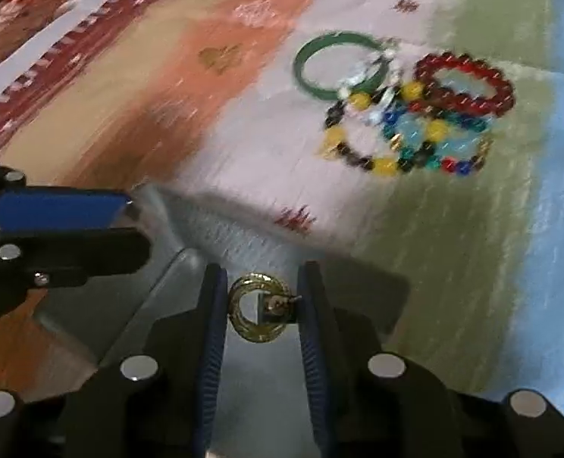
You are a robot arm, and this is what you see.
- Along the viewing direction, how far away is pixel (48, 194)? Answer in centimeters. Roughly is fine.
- 16 centimeters
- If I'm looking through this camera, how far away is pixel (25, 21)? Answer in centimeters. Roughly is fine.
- 49 centimeters
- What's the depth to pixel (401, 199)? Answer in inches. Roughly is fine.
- 11 inches
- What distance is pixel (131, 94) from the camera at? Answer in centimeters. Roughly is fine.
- 37 centimeters
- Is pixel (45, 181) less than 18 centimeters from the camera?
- nope
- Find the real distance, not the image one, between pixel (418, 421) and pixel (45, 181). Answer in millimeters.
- 343 millimeters
